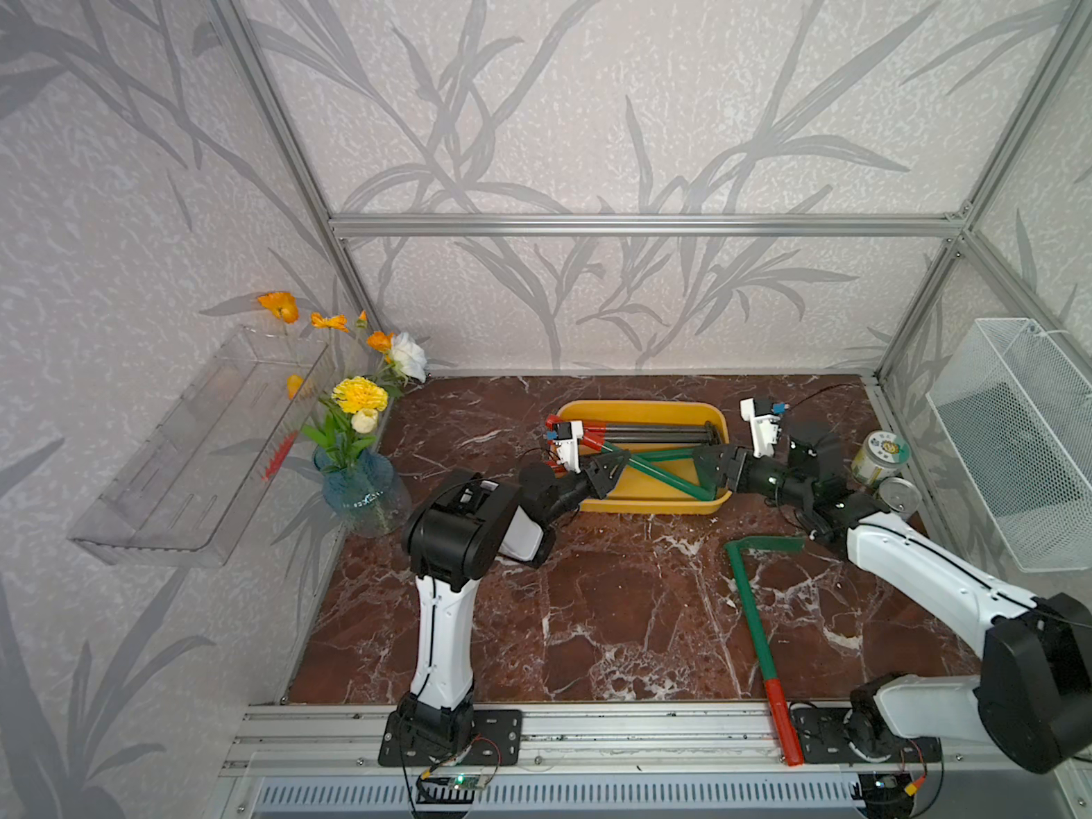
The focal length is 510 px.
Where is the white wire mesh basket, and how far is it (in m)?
(1081, 501), 0.607 m
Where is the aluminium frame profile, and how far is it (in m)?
(345, 226), 0.950 m
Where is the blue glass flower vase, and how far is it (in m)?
(364, 493), 0.884 m
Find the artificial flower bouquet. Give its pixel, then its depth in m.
(361, 393), 0.772 m
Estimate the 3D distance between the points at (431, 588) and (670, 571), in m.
0.465
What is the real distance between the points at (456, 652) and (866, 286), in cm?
104.3
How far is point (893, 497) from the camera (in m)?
0.948
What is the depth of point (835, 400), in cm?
119.1
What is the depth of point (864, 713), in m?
0.662
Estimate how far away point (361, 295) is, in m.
1.064
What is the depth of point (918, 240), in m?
1.015
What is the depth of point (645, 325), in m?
1.177
